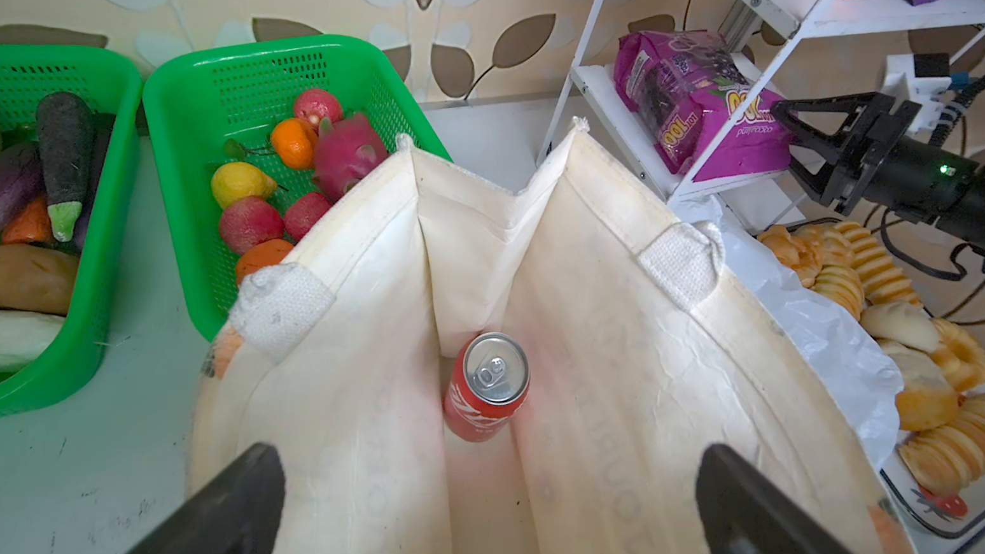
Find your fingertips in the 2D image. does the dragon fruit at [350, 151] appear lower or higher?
Higher.

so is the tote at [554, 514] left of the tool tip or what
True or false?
False.

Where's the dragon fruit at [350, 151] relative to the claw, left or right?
Left.

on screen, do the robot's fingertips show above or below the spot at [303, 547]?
Above.

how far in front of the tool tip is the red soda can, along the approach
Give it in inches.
Approximately 7.4 inches.

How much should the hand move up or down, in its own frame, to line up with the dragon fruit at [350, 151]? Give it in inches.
2.0 inches down.

